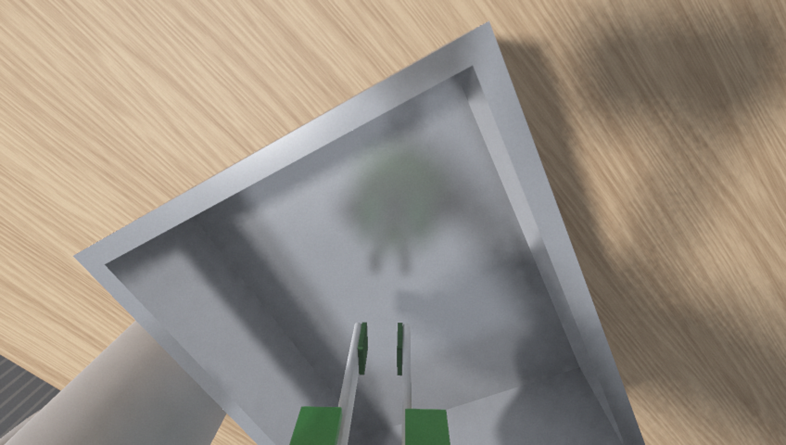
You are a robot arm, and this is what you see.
Prompt: Forward distance along the gripper's pointing direction, fingertips to the spot at pixel x=381, y=242, in millimeters?
Response: About 31 mm

Prompt: How far forward, along the gripper's axis, is the bin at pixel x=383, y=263 from the tips of the jaws, in millimeters?
Response: About 31 mm

Prompt: How far must I translate sideways so my jaws align with the spot at pixel x=381, y=242, in millimeters?
Response: Left by 2 mm

Prompt: So is the spot at pixel x=209, y=214 left of the fingers, or right of them?
Response: Left

Prompt: To get my fingers lined up with the spot at pixel x=552, y=81, which way and how far do I move sideways, in millimeters?
Response: Right by 71 mm

Prompt: As the gripper's camera sees it, which way, up or down, to aim at the bin?
Response: Up

